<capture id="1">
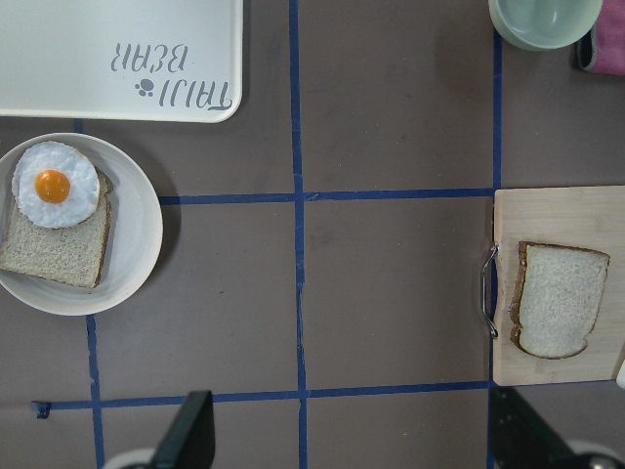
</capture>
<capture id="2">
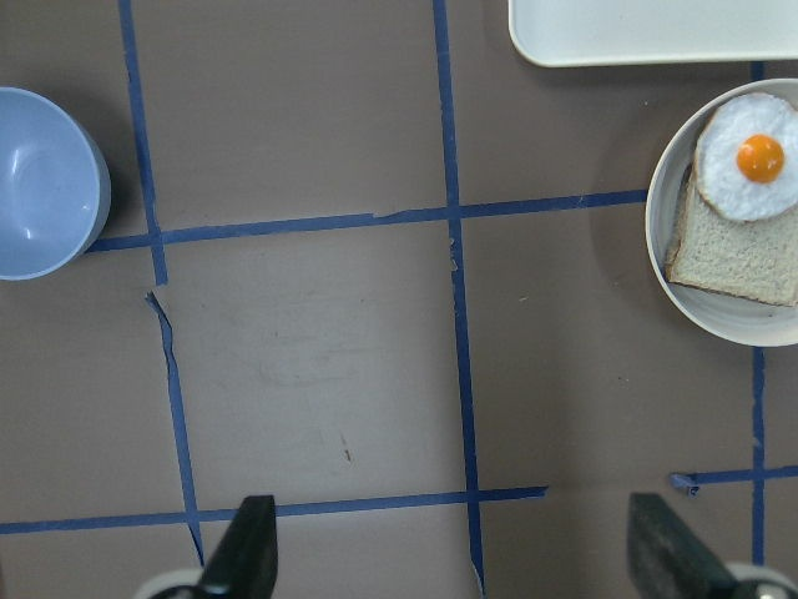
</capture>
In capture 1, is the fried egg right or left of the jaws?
left

